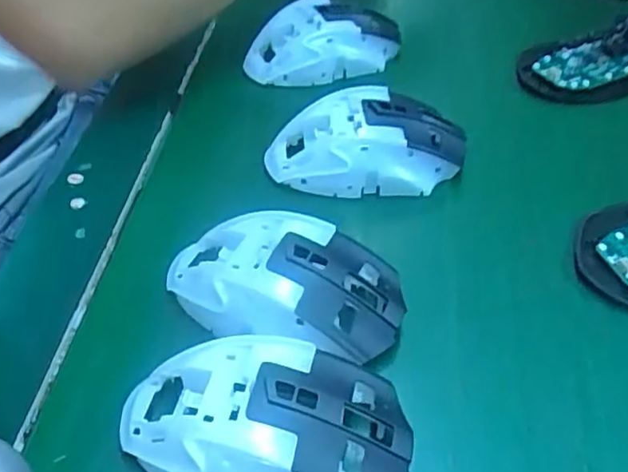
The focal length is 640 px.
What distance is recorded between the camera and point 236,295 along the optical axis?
0.289m

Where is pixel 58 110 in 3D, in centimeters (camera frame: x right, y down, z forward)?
(-25.5, -12.5, 62.8)

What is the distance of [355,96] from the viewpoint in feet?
1.264

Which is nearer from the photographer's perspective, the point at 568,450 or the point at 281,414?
the point at 281,414

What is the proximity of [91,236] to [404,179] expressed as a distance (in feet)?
1.081

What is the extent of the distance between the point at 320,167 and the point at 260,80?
4.85 inches

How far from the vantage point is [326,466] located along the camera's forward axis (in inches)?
9.31

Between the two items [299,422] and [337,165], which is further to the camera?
[337,165]

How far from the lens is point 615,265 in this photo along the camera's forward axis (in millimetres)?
327

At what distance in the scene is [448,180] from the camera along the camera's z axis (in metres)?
0.380

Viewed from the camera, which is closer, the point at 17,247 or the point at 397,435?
the point at 397,435

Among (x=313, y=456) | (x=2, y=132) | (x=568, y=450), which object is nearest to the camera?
(x=313, y=456)

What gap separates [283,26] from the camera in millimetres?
455

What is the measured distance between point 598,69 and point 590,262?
7.05 inches

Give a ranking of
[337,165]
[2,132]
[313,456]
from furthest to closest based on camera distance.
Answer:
[2,132] → [337,165] → [313,456]

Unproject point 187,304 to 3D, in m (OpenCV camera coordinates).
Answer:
(-0.062, 0.033, 0.307)

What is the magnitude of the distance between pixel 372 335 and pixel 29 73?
1.458 feet

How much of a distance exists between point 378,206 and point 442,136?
5.7 centimetres

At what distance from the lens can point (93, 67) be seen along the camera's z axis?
410 mm

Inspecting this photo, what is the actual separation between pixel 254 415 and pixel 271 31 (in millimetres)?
306

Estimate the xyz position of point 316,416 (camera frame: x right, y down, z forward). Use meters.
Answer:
(0.001, 0.068, 0.239)

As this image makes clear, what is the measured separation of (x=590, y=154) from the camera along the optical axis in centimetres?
40.6

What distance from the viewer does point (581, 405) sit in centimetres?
28.6
